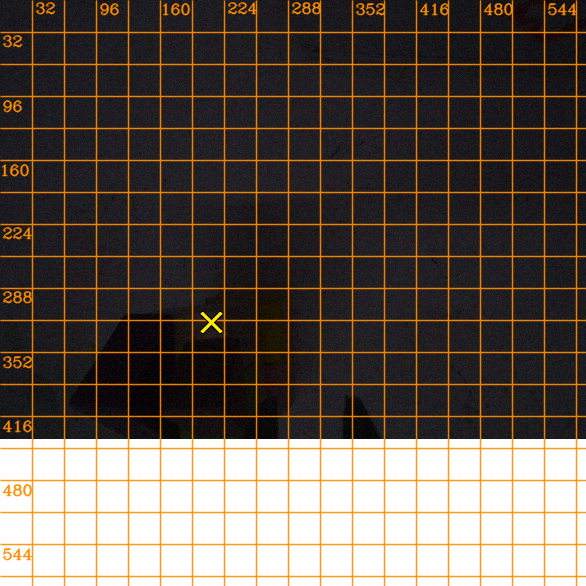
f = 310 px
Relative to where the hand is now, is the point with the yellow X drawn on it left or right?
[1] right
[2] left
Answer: 2
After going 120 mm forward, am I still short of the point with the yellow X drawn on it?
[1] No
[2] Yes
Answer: 1
